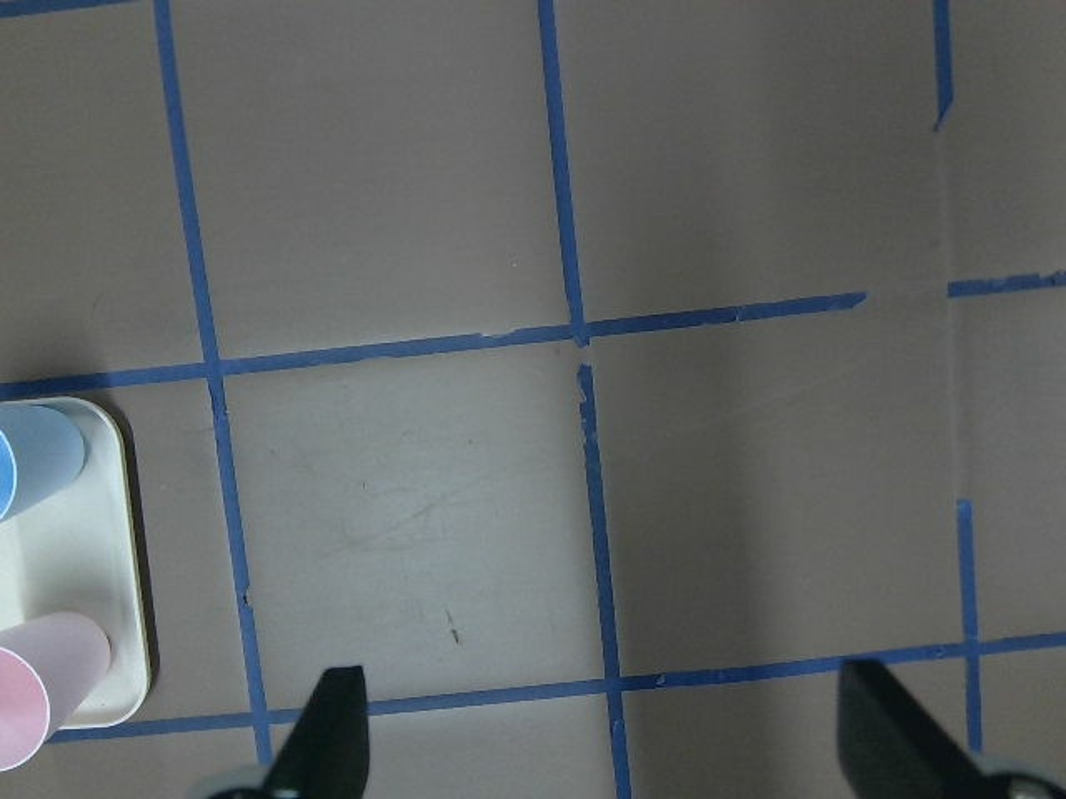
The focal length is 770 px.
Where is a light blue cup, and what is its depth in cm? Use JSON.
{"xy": [42, 445], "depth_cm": 45.6}
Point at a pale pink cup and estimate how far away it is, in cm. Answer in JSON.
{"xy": [54, 656], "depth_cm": 45.6}
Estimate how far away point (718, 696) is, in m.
0.52
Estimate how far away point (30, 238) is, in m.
0.50
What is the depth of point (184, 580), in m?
0.52
